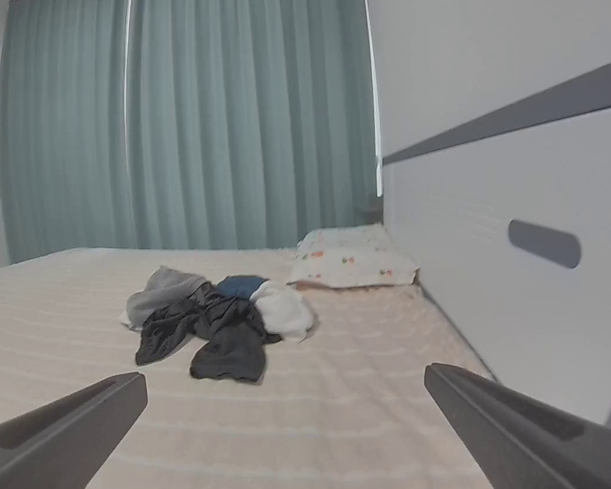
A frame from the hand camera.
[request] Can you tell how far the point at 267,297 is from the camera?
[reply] 70.9 cm, roughly.
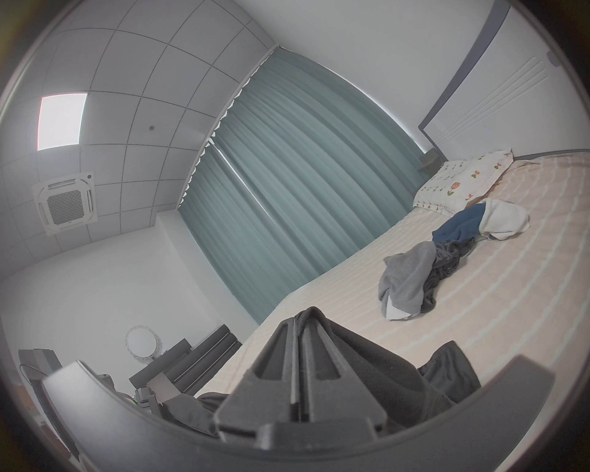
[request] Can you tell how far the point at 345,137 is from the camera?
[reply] 138.2 cm, roughly.
